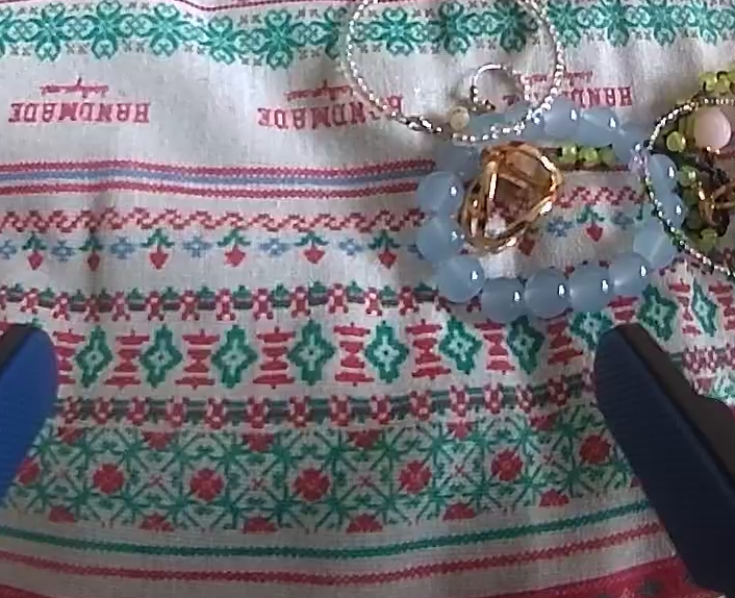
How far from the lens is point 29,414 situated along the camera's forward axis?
99 mm

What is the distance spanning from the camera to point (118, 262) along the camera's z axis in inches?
6.09

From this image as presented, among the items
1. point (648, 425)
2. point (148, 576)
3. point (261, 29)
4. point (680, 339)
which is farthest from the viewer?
point (261, 29)

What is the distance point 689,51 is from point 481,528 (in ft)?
0.501

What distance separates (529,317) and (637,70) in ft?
0.281

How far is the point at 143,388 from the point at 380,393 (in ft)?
0.180

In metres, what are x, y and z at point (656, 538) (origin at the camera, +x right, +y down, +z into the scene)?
(0.068, 0.060, 0.136)

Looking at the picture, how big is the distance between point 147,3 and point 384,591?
0.168 m

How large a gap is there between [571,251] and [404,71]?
2.69 inches

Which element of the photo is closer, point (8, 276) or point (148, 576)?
point (148, 576)

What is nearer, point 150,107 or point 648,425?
point 648,425

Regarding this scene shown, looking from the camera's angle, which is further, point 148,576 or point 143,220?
point 143,220

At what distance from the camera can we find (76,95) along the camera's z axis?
0.160 meters

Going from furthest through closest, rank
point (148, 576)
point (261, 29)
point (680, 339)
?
point (261, 29), point (680, 339), point (148, 576)

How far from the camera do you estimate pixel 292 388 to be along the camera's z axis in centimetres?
14.6

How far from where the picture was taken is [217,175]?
0.165 metres

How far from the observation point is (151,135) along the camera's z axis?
16.3 centimetres

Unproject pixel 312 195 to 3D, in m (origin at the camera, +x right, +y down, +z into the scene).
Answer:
(-0.014, -0.027, 0.167)

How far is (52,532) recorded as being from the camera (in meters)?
0.131

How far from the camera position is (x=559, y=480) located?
14.3cm

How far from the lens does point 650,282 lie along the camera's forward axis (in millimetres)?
158

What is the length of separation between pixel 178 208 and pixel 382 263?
0.179 ft

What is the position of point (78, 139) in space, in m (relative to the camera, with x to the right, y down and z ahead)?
(-0.079, -0.041, 0.159)
